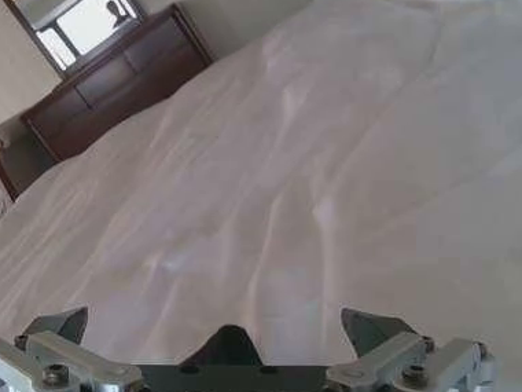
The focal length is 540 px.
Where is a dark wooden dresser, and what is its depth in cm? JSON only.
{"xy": [161, 54], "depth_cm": 309.6}
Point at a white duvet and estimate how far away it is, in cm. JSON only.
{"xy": [414, 156], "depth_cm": 37.8}
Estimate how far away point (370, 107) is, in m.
0.518
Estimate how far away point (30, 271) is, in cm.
77.1
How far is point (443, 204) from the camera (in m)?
0.321
